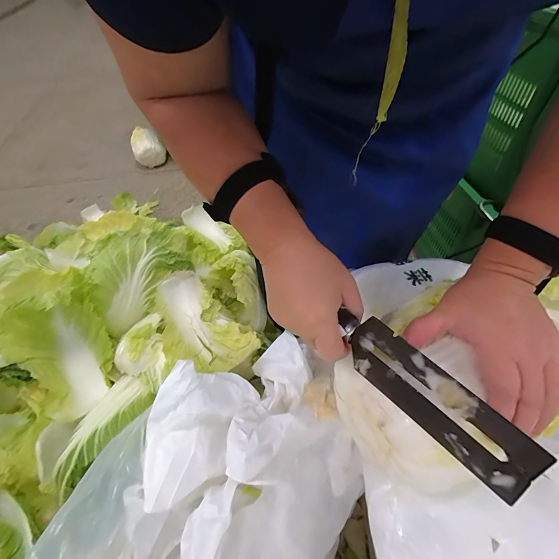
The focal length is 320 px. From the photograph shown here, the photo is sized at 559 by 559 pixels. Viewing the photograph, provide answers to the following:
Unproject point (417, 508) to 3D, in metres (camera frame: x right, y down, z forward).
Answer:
(0.139, 0.230, 0.319)

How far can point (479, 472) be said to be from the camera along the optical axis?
0.211m

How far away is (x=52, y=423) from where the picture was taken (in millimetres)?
551

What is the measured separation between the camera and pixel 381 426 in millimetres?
271

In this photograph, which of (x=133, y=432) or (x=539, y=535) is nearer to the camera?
(x=539, y=535)

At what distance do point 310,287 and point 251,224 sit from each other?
3.20 inches

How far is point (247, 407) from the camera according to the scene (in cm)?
51.2

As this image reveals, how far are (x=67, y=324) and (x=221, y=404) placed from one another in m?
0.358

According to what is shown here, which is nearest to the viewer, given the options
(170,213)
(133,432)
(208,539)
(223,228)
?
(208,539)

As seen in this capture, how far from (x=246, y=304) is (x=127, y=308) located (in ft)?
0.794

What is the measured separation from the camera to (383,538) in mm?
334

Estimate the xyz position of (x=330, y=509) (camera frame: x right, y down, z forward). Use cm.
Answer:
(7.0, 31.4, 43.3)

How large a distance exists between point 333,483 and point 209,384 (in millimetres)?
232

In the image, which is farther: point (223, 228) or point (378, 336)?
point (223, 228)

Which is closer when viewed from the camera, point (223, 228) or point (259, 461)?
point (259, 461)

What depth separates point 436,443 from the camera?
0.787ft

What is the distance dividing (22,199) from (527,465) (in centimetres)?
172.9

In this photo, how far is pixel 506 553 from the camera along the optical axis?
294mm

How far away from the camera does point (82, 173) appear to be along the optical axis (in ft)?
5.106

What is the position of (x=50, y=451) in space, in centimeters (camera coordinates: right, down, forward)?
(-39.1, 29.5, 54.3)

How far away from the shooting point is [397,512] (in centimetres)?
33.1

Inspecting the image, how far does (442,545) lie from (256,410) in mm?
290

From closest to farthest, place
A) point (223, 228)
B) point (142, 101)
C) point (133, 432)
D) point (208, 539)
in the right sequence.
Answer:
point (142, 101) < point (208, 539) < point (133, 432) < point (223, 228)
